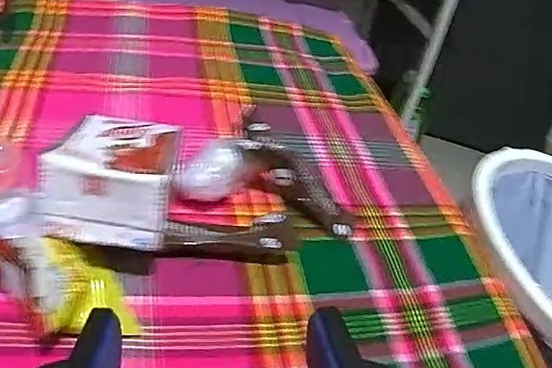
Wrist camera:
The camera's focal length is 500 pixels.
Query: Is the small carton near column 103, row 183 narrower than 2 cm or not? (Y/N)
Result: N
Query: Does the small carton near column 103, row 183 need moving right or left to be centred horizontally in the frame?
Result: right
